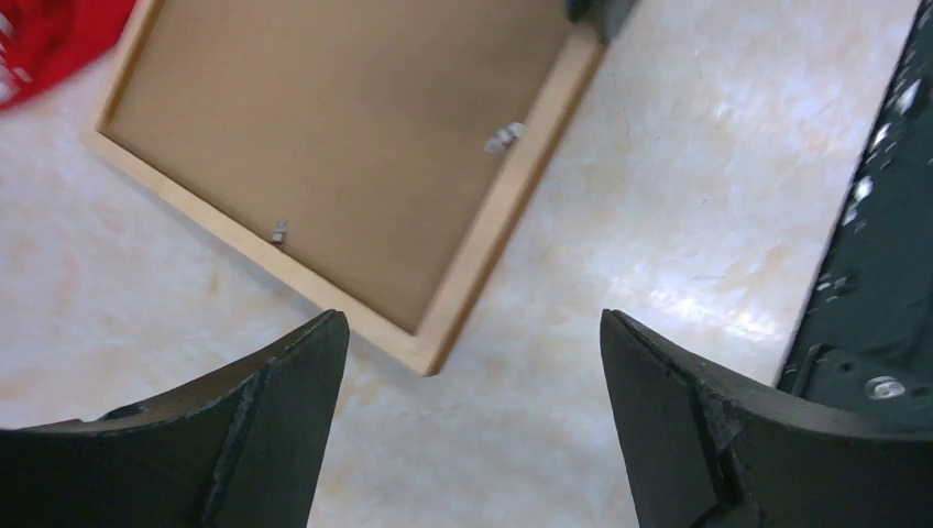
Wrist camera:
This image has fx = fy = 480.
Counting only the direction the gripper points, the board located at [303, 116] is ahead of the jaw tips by 19.1cm.
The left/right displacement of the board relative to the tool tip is 11.2cm to the left.
